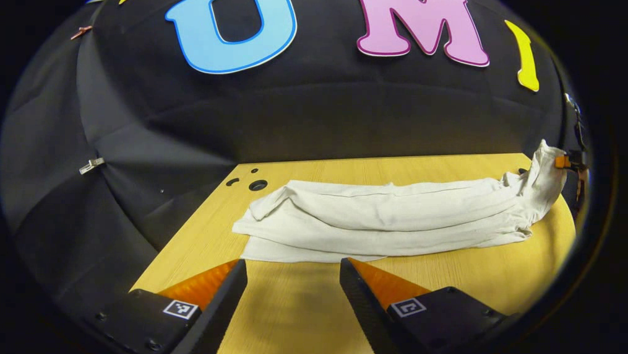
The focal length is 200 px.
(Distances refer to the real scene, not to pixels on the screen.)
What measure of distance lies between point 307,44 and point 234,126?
12.39 inches

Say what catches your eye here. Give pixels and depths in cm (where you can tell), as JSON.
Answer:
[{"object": "metal clip", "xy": [91, 164]}, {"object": "wooden table", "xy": [292, 318], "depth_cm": 20.7}, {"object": "gathered waist", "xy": [543, 172]}]

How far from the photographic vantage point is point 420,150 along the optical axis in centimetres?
50.4

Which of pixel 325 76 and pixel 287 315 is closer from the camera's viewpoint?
pixel 287 315

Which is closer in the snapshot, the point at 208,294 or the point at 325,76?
the point at 208,294

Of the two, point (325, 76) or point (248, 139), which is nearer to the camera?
point (325, 76)

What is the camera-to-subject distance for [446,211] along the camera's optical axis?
12.72 inches

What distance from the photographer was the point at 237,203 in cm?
47.7

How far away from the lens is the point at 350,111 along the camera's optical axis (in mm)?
440

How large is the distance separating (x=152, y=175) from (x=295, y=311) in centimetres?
66.9

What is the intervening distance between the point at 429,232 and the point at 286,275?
0.254 metres

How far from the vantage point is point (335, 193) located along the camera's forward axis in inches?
17.88

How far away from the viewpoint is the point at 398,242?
295 millimetres

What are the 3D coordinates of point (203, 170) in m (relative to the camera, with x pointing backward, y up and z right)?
(-0.622, 0.024, -0.388)

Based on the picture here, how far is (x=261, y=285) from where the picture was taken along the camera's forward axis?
0.263 m

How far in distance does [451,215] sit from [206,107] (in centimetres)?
64.3

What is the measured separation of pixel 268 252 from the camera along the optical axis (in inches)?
12.80

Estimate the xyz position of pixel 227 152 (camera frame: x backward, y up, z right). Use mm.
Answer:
(-590, 88, -278)
